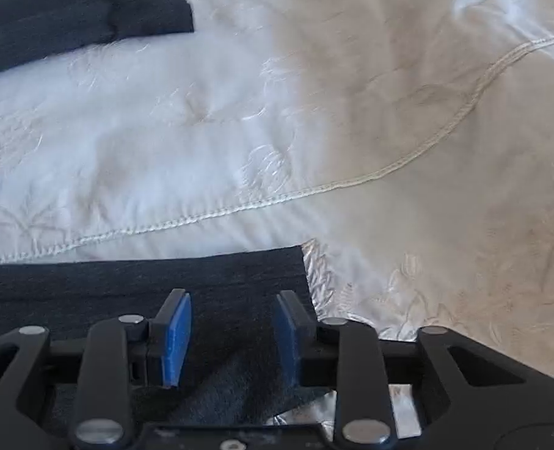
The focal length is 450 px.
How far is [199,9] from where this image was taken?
379 mm

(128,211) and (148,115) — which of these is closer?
(128,211)

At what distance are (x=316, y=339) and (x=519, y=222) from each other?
0.801ft

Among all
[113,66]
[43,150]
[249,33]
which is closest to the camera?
[43,150]

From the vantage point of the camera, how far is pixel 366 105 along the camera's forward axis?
347 mm

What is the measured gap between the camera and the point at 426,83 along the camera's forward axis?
0.34 meters

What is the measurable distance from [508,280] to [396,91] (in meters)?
0.17

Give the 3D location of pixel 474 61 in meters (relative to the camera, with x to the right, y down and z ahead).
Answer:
(0.154, -0.123, 0.316)

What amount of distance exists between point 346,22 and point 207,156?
194mm

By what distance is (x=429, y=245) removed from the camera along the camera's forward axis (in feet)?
0.96

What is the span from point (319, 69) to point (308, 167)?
4.03 inches

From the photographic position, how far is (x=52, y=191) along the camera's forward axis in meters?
0.26

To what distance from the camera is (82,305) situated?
230mm

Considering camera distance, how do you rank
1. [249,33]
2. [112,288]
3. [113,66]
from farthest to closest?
1. [249,33]
2. [113,66]
3. [112,288]

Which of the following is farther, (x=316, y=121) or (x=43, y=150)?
(x=316, y=121)

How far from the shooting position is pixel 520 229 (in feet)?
0.93

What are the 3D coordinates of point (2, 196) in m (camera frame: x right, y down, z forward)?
(-0.170, -0.017, 0.250)

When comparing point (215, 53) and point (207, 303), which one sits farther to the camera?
point (215, 53)

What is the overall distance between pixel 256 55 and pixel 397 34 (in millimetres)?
122

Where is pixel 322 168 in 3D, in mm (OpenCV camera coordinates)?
(31, -39, 314)

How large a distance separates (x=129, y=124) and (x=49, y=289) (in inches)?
5.06

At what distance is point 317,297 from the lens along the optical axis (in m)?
0.26

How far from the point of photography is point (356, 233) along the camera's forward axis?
0.955 ft
